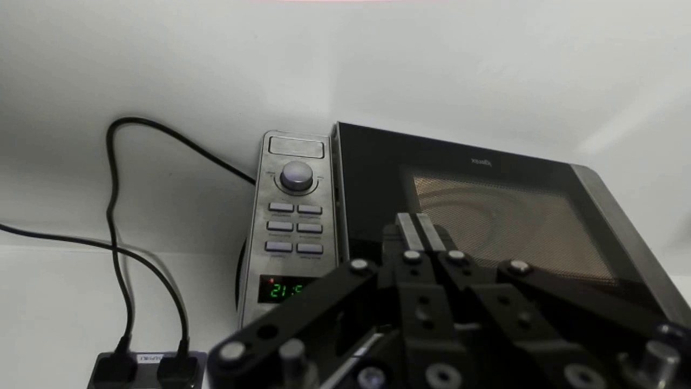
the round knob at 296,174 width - 3.1 cm
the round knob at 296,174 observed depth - 36.5 cm
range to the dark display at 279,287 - 29.9 cm
